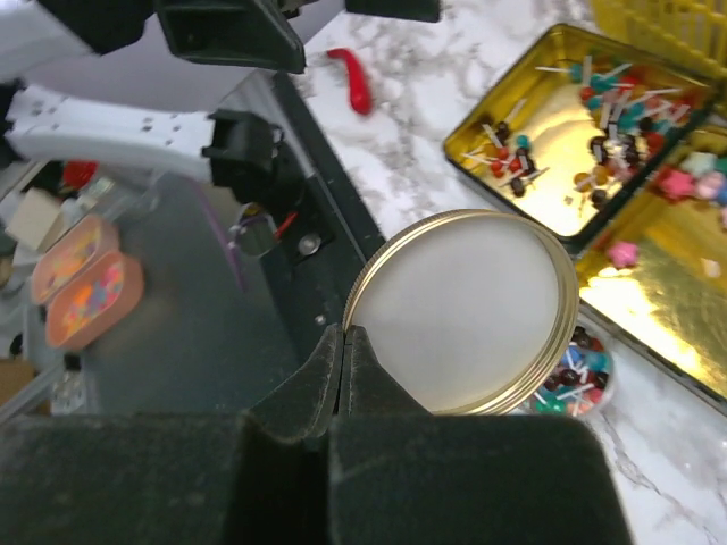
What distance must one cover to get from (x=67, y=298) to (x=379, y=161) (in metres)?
0.592

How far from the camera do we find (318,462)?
0.049m

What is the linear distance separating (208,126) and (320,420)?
0.475m

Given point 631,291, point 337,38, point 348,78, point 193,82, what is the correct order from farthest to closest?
point 193,82 → point 337,38 → point 348,78 → point 631,291

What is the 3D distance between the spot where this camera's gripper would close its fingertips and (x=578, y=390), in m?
0.259

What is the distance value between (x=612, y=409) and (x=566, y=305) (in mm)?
257

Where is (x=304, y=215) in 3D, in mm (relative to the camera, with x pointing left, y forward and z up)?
(81, 587, 78)

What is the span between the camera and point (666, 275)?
36.5cm

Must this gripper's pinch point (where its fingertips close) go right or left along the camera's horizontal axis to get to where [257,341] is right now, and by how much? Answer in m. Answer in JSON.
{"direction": "left", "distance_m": 0.131}

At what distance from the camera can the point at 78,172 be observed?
676 millimetres

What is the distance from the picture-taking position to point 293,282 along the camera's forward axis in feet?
1.845

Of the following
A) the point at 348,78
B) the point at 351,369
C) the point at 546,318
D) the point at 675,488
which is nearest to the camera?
the point at 351,369

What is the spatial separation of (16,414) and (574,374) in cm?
86.0

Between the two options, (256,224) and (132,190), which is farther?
(132,190)

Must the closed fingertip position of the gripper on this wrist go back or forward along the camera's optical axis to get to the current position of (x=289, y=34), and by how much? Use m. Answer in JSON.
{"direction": "forward", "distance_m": 0.038}

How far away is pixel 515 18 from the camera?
524 millimetres

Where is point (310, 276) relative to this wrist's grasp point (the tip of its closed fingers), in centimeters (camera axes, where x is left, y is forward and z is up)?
(6.3, 40.4, 1.8)

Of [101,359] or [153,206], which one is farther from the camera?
[153,206]

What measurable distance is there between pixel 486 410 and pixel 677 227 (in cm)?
31.1

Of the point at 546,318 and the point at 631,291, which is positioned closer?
the point at 546,318

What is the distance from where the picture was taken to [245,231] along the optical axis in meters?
0.637

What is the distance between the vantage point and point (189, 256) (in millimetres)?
683

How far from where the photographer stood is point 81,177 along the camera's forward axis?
0.676m

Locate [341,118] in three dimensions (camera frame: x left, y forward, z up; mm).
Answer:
(35, 617, 216)

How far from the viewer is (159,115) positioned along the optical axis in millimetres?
473

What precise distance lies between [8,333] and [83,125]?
7.166ft

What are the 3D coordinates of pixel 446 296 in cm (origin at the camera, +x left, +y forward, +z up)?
(-2.7, 15.1, -0.7)
